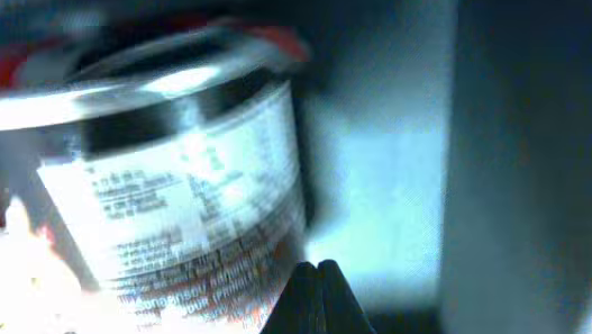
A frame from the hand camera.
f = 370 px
| the spot at x=367, y=1 z-depth | 115 millimeters |
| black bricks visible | no |
| the spot at x=420, y=77 / the spot at x=426, y=155 distance | 31 millimeters |
| pixel of the can | x=170, y=201 |
